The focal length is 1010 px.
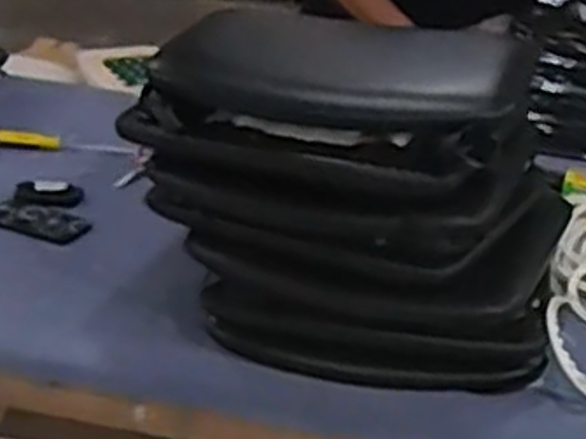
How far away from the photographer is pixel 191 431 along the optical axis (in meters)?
1.335

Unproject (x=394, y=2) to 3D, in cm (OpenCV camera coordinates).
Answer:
(16.9, -36.2, 167.1)

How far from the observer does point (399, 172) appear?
1.097 m

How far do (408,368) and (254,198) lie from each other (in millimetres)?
287

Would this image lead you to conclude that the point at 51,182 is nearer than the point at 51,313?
No

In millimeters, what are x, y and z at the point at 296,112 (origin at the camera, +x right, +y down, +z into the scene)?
(4, -121, 1140)

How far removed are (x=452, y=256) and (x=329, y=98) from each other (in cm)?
22.5

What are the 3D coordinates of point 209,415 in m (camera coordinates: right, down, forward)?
(-0.109, 0.255, 1.324)

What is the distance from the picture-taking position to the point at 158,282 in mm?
1295

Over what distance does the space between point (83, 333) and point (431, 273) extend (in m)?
0.459

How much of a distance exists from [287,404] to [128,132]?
0.398 m

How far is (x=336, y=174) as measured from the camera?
1117 millimetres

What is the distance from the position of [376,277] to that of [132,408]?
1.281 feet

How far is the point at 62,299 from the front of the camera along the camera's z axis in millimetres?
1336

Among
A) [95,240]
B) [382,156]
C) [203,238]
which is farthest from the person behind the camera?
[95,240]

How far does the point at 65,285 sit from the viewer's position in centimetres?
136.3

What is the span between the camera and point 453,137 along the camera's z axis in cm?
107.4

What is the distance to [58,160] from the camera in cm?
176.6

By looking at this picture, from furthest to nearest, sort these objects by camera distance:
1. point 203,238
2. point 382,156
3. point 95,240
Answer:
point 95,240, point 203,238, point 382,156

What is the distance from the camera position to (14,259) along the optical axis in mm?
1396

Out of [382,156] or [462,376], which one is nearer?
[382,156]

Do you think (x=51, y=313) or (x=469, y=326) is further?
(x=51, y=313)
